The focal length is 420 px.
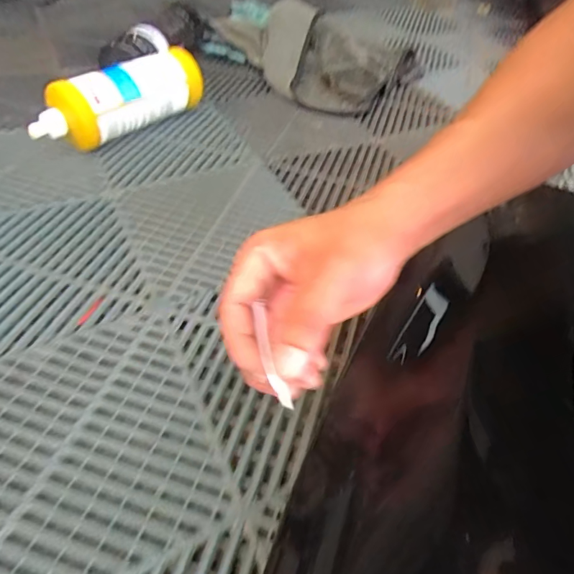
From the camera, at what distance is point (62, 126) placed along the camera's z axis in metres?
0.525

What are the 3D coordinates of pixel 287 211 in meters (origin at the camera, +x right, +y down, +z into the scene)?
(0.000, -0.092, 0.518)

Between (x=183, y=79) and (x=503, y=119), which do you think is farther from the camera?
(x=183, y=79)

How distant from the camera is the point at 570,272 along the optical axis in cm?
40.7

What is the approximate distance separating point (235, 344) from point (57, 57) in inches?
33.51

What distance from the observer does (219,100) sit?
0.706 meters

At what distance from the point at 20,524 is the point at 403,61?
35.31 inches

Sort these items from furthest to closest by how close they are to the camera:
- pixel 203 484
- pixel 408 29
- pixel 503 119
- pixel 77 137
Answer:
pixel 408 29 → pixel 77 137 → pixel 203 484 → pixel 503 119

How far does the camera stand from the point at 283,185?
0.552m

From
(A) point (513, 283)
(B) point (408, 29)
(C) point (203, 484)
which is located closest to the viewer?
(C) point (203, 484)

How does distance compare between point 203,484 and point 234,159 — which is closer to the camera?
point 203,484

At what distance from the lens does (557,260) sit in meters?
0.408

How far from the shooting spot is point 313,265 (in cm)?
21.4

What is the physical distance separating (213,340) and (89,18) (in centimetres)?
76.0

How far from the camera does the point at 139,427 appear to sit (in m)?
0.323

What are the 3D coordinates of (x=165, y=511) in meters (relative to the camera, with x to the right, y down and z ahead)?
(-0.082, 0.152, 0.287)

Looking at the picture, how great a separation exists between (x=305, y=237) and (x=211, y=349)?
18.8 centimetres

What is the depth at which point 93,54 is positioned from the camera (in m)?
0.821

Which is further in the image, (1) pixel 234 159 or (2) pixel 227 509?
(1) pixel 234 159

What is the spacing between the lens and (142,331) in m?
0.383

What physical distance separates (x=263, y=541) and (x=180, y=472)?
0.244 feet

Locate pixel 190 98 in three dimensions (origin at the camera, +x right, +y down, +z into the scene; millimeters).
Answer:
(-146, -285, 643)

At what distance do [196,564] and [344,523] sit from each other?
0.328ft
